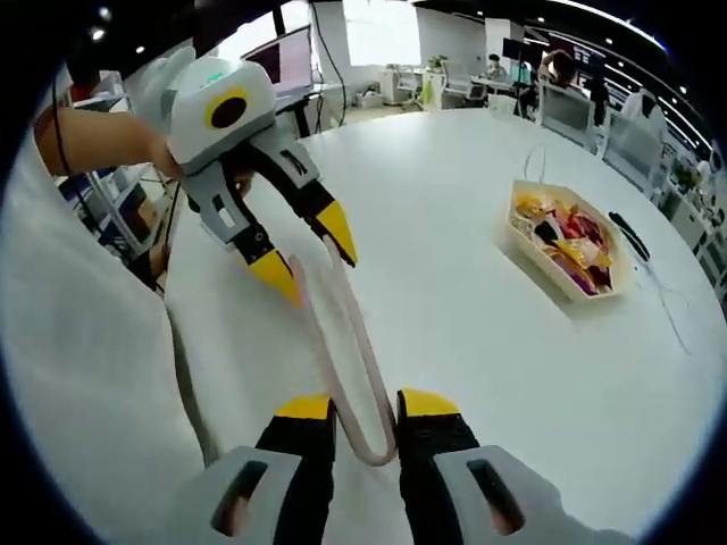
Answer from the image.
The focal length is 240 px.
- Say the depth of point (x=289, y=390). Roughly is fine.
- 17cm
- How far is point (x=282, y=321) from where the picture was taken? Roughly is fine.
- 21cm
- What's nearer the camera in this picture, point (x=332, y=215) or point (x=295, y=418)?
- point (x=295, y=418)
- Which is nearer in depth, point (x=518, y=348) or point (x=411, y=429)?
- point (x=411, y=429)
- Check whether the distance from the camera to point (x=533, y=380) is below 8.4cm.
- no
